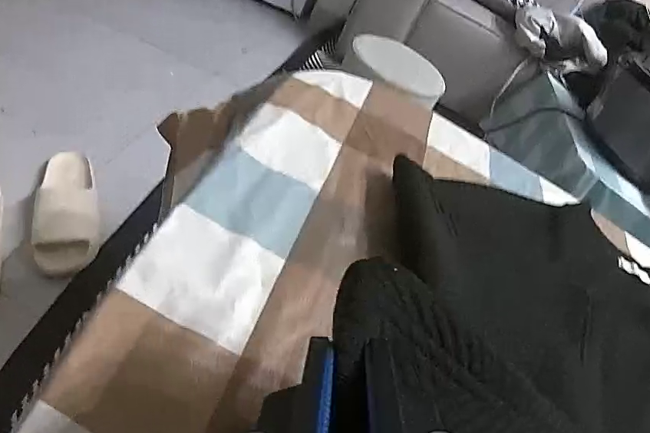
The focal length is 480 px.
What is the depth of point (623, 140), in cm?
102.7
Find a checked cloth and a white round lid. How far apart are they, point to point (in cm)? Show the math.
Checked cloth: pixel (223, 239), depth ≈ 27.3 cm
White round lid: pixel (400, 66), depth ≈ 149.1 cm
Difference in the image plane ≈ 60.4 cm
Depth difference = 149.1 - 27.3 = 121.8 cm
Straight-line distance = √(difference in the image plane² + depth difference²) = √(60.4² + 121.8²) = 136.0 cm
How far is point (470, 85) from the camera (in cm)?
170.6
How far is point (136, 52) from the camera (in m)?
1.36
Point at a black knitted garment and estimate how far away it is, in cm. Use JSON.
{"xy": [553, 285], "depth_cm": 37.0}
